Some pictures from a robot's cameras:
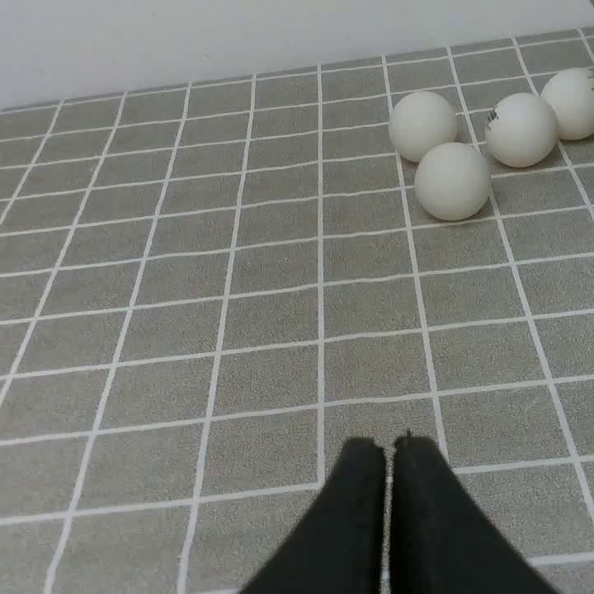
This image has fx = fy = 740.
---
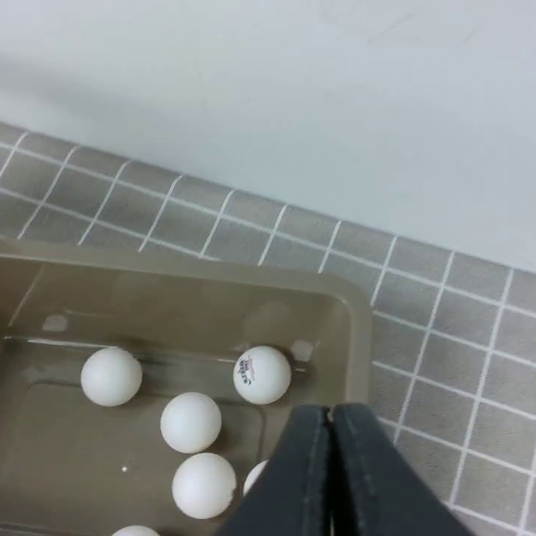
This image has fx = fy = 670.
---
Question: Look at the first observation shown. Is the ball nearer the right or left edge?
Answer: right

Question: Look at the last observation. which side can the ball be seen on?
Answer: left

